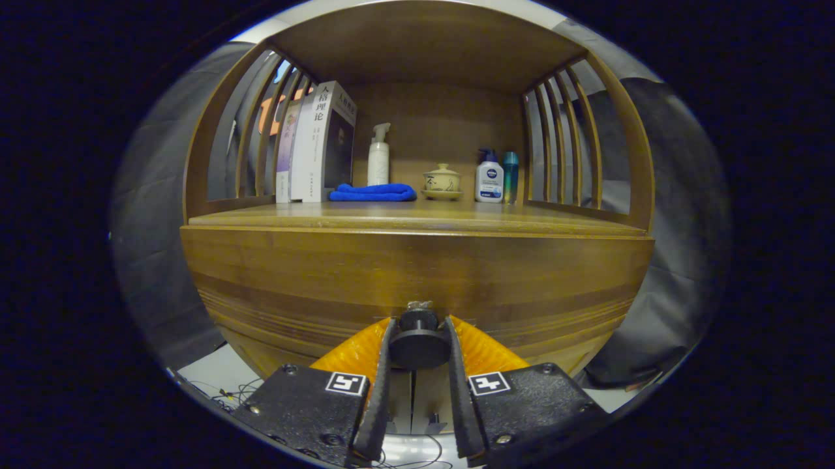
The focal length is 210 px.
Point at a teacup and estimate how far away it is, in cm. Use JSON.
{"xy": [442, 179], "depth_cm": 48.7}
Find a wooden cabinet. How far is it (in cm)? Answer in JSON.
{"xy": [417, 273], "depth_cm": 14.0}
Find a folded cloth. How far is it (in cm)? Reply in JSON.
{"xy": [373, 192], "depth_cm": 43.7}
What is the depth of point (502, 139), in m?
0.55
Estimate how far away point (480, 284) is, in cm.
14.3
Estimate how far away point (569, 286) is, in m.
0.15
